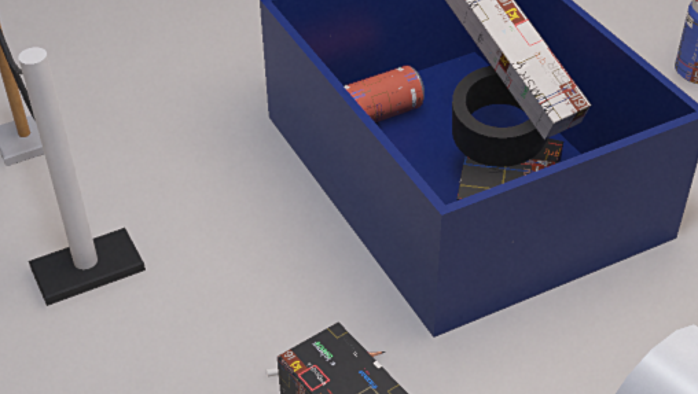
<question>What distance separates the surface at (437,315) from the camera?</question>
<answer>Depth: 1.10 m.</answer>
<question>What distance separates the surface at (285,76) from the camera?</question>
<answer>Depth: 1.27 m.</answer>
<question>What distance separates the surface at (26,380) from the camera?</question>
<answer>Depth: 1.08 m.</answer>
